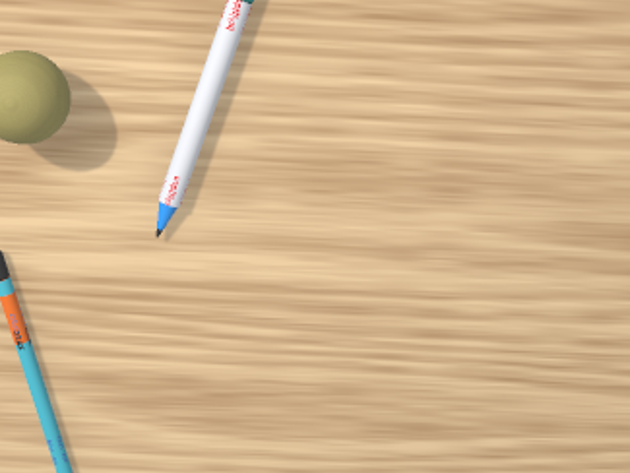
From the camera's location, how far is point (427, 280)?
0.378m

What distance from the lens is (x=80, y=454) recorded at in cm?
38.6

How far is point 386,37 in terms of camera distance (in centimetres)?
34.1

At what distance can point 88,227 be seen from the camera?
1.152ft

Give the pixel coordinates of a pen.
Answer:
(208, 94)

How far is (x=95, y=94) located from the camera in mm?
333

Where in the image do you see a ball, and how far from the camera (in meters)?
[22, 97], 0.292 meters

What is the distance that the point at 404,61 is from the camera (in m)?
0.345
